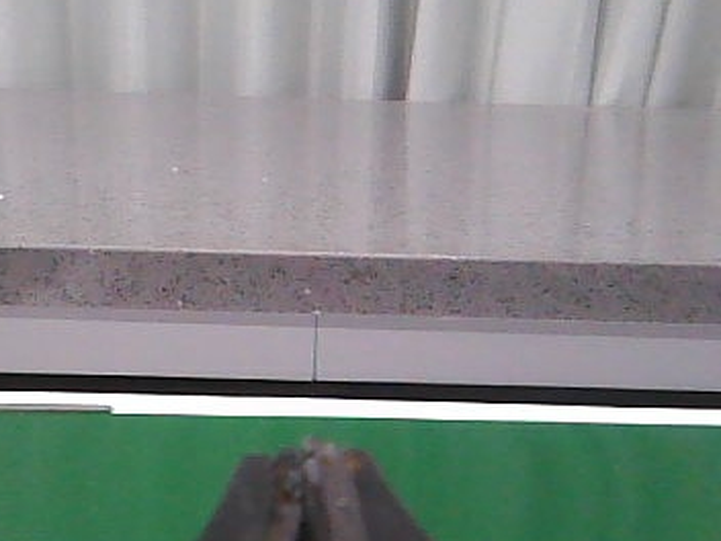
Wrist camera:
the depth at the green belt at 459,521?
37.8 centimeters.
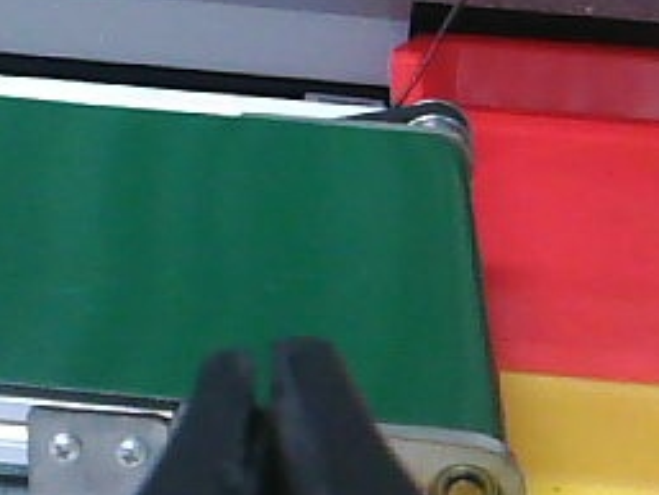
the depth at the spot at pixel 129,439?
29.7 centimeters.
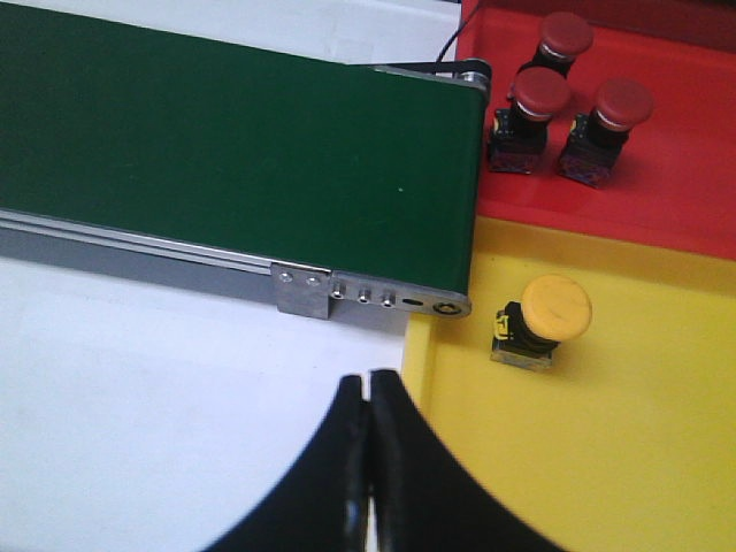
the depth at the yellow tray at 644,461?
34.2 centimeters.
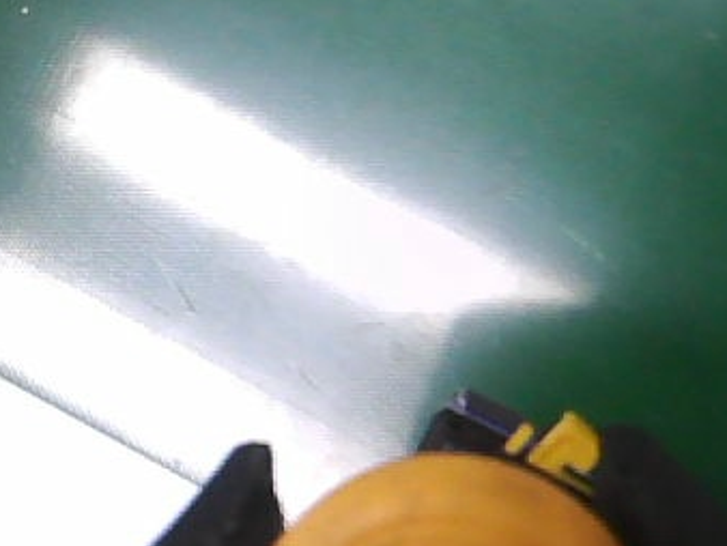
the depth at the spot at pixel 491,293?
21.1 centimeters.
